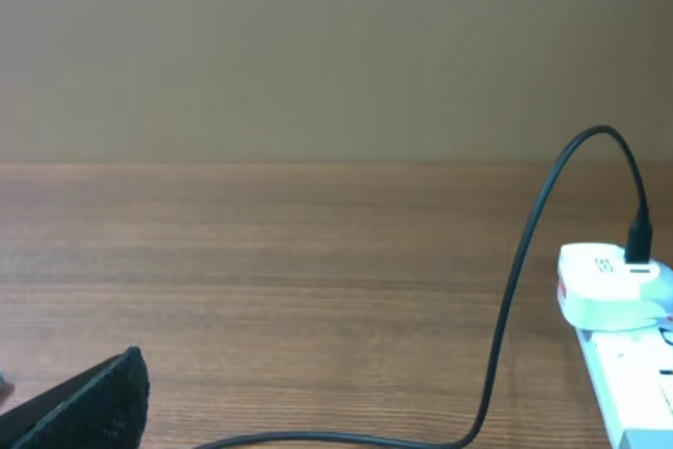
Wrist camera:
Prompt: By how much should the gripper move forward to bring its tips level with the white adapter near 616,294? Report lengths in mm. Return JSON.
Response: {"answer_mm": 200}

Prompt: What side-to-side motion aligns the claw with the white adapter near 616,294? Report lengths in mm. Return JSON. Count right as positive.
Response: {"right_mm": 116}

